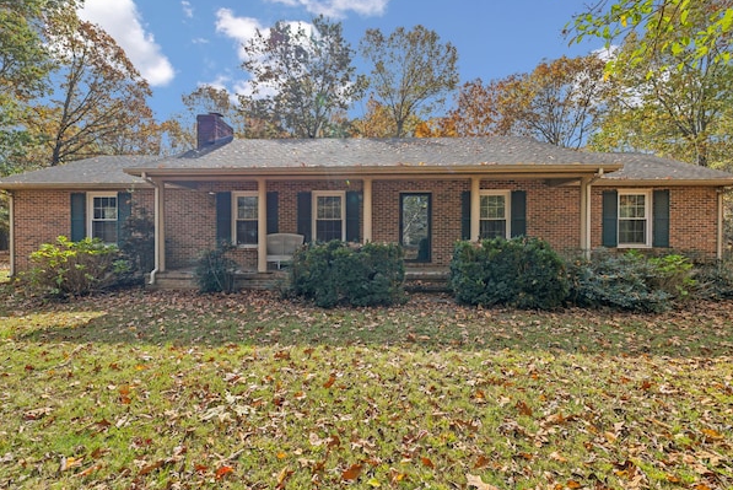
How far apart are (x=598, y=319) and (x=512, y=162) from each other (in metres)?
4.27

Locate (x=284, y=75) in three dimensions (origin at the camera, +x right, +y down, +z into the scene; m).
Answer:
(-5.25, -10.83, 24.18)

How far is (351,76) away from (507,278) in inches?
797

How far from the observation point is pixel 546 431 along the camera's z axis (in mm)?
2934

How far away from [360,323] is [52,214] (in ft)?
36.5

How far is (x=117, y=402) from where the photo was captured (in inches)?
137

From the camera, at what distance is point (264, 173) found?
30.9 ft

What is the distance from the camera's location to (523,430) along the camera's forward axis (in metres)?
2.95

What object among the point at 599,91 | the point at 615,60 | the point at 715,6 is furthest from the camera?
the point at 599,91

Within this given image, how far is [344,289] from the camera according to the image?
7.68m

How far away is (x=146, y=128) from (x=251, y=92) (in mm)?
6703

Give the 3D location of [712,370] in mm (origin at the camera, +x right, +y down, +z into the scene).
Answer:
(3895, 1409, 4205)

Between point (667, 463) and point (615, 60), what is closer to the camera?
point (667, 463)

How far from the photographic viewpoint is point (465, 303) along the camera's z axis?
7.80 meters

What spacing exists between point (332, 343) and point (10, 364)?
149 inches

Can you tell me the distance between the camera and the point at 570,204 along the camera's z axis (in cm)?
1096

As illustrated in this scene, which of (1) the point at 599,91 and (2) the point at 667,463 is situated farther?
(1) the point at 599,91

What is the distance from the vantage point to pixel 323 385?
3747 mm

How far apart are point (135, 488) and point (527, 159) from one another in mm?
9720

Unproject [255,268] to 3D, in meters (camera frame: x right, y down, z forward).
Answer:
(-3.34, 0.71, 11.41)

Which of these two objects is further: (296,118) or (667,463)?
(296,118)

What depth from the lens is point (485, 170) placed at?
903cm

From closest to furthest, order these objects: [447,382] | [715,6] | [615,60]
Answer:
[447,382]
[615,60]
[715,6]
